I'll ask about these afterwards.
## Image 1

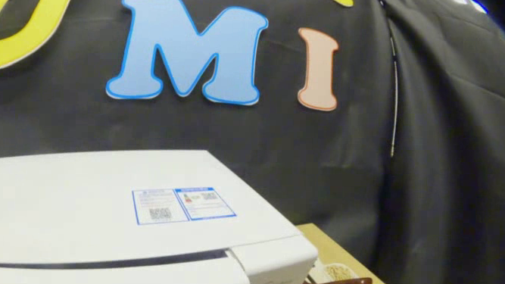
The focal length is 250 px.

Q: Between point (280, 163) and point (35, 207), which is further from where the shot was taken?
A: point (280, 163)
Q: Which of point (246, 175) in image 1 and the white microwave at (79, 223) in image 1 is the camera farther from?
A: point (246, 175) in image 1
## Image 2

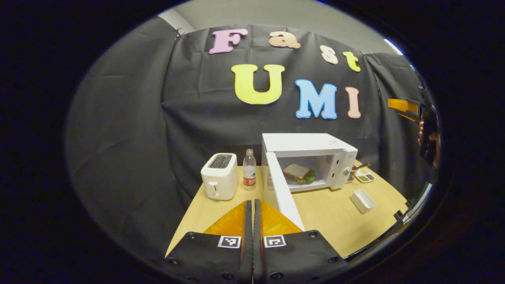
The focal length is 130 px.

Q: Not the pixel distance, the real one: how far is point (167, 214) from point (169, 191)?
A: approximately 22 centimeters
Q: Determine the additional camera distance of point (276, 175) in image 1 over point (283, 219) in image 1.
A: approximately 47 centimeters
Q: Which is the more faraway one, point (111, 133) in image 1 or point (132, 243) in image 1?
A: point (111, 133) in image 1
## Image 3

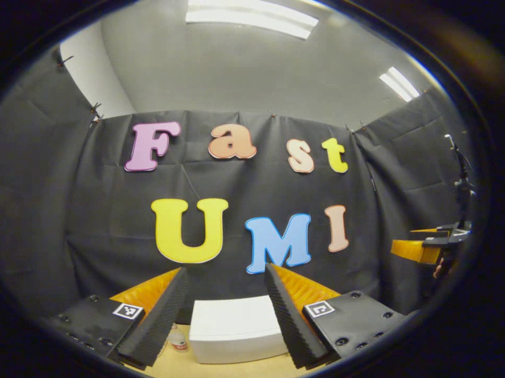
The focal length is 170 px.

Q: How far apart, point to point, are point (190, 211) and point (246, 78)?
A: approximately 205 centimeters
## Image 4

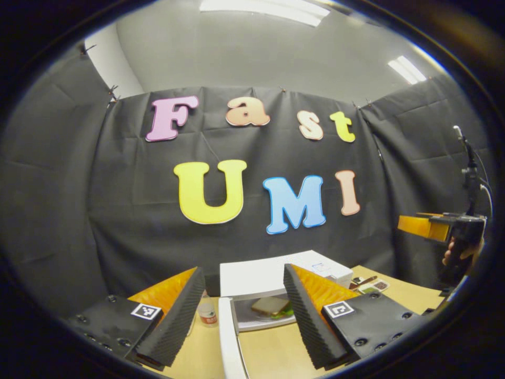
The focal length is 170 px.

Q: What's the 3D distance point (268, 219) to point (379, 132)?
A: approximately 122 centimeters
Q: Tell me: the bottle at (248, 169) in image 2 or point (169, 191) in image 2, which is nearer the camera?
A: the bottle at (248, 169) in image 2
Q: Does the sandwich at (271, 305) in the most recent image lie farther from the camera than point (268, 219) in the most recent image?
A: no
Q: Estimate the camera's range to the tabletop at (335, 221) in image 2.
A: approximately 35 centimeters
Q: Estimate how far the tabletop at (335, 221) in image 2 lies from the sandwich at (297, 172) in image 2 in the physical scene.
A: approximately 38 centimeters
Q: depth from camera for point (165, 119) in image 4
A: approximately 81 centimeters
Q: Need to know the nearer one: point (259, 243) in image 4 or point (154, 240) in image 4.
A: point (154, 240) in image 4
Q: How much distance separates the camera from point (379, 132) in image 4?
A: approximately 102 centimeters
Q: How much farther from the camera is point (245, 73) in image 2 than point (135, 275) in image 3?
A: 20 centimeters
